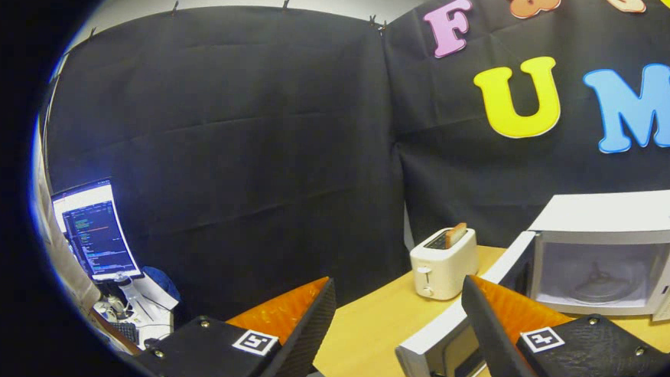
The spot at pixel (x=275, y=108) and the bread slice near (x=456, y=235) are 80.7 cm apart.
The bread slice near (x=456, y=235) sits 57.1 cm from the camera.
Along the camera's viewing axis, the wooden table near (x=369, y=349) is 42.8 cm out.
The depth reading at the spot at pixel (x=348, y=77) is 103.9 cm.
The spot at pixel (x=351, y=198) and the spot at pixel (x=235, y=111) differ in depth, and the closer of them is the spot at pixel (x=235, y=111).
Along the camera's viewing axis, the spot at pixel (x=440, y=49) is 87.2 cm out.
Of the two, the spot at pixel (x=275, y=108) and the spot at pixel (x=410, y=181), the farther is the spot at pixel (x=410, y=181).
